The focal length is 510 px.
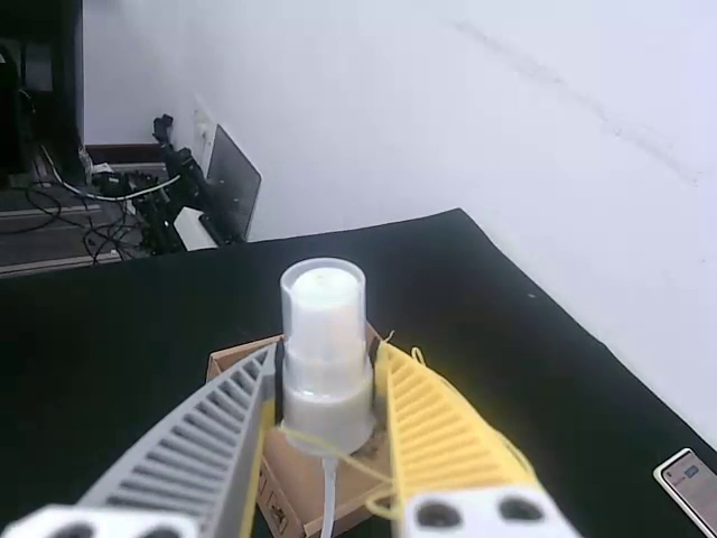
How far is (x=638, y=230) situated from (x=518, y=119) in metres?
0.227

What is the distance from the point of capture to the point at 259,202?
4.418ft

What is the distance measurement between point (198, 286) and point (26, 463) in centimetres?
25.4

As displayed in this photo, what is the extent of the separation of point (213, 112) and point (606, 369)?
48.36 inches

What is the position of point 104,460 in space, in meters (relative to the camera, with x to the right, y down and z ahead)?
(-0.200, 0.163, 0.427)

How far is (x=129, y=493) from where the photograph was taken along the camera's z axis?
0.078 metres

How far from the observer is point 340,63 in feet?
3.337

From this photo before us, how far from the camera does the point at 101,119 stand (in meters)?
1.705

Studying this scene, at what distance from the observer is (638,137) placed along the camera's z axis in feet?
2.037

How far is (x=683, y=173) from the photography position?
1.931ft

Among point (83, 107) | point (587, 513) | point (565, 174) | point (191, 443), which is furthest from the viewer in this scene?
point (83, 107)

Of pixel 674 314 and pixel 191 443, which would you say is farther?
pixel 674 314

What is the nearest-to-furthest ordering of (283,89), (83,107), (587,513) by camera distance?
1. (587,513)
2. (283,89)
3. (83,107)

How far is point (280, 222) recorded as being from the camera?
127.8cm

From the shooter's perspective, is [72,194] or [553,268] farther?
[72,194]

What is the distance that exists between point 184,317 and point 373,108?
0.581m

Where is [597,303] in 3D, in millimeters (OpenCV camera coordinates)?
(340, 53, 689)

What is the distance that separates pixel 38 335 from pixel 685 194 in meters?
0.713

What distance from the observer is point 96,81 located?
165.0cm

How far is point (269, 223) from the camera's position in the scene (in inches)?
52.12

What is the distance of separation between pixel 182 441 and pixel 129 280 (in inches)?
21.19

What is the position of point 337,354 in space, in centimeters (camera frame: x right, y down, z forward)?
(-0.2, 2.1, 11.5)

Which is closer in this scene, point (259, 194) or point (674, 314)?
point (674, 314)
